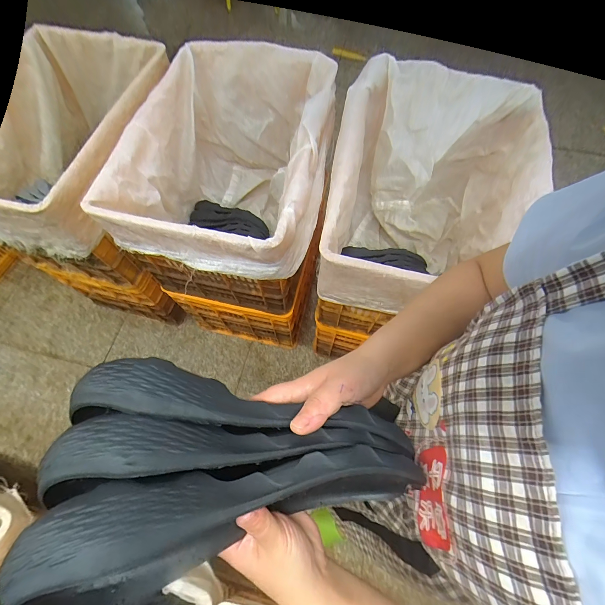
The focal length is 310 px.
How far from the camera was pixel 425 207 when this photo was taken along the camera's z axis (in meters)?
1.004

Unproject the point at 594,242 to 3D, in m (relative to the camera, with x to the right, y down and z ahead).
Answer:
(0.190, -0.039, 0.200)

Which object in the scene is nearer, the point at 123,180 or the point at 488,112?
the point at 123,180

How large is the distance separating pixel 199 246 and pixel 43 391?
1192 millimetres

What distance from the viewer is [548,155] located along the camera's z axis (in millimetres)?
736

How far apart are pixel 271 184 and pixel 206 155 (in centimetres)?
32.6

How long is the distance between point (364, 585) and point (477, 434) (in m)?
0.185

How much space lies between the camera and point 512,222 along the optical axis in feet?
2.314

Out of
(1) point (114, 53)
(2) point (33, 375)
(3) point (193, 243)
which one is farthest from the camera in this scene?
(2) point (33, 375)

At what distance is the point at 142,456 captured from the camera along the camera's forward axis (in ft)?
0.588

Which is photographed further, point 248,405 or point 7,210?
point 7,210

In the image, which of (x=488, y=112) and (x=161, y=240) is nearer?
(x=161, y=240)

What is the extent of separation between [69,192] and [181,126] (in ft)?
1.288

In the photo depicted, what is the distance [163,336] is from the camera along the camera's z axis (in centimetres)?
144.6

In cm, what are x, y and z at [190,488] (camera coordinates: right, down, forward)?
(-6.8, 11.3, 18.7)

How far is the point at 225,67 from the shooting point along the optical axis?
98.9 cm

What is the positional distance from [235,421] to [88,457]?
88 millimetres

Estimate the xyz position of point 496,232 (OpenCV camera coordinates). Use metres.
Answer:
(0.455, -0.163, 0.722)

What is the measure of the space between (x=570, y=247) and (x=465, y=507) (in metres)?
0.192

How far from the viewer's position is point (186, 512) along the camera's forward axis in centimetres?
17.3

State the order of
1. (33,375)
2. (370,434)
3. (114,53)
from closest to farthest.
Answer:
(370,434)
(114,53)
(33,375)

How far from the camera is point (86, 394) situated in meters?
0.197

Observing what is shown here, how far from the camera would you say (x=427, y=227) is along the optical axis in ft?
3.322
